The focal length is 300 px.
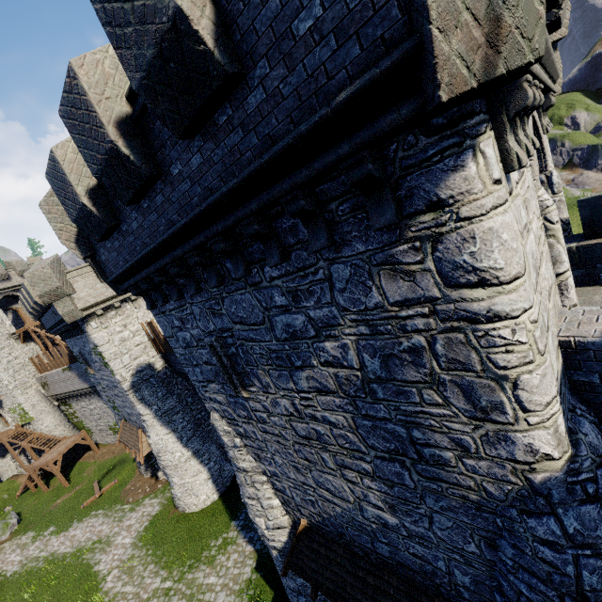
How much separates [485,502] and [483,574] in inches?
79.9

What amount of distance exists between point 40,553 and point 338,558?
26.7 metres

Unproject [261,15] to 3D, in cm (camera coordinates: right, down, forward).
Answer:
(-39, -280, 295)

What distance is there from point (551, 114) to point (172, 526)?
257 ft

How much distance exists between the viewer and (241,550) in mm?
15422

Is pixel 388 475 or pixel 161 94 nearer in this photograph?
pixel 161 94

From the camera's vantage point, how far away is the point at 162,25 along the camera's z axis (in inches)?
121

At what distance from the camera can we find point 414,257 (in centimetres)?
361

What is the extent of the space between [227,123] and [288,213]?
1338 millimetres

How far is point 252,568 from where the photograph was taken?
1431cm

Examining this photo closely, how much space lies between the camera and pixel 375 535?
7.23m

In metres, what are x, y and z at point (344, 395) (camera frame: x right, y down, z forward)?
(0.81, 1.75, 5.57)

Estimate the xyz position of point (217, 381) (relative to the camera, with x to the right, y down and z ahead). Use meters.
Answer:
(-2.45, 2.37, 8.88)

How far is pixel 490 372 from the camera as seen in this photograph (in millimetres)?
3666

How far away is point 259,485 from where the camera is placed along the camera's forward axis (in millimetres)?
10164

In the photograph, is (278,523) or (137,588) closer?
(278,523)

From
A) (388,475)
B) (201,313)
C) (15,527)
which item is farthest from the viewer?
(15,527)

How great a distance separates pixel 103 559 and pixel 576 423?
26.2 m

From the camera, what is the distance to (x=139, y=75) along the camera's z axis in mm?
3607

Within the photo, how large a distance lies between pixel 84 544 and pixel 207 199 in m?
28.1

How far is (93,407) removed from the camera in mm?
32125

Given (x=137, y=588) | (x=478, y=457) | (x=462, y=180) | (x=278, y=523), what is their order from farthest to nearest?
(x=137, y=588)
(x=278, y=523)
(x=478, y=457)
(x=462, y=180)

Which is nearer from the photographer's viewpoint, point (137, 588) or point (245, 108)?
point (245, 108)
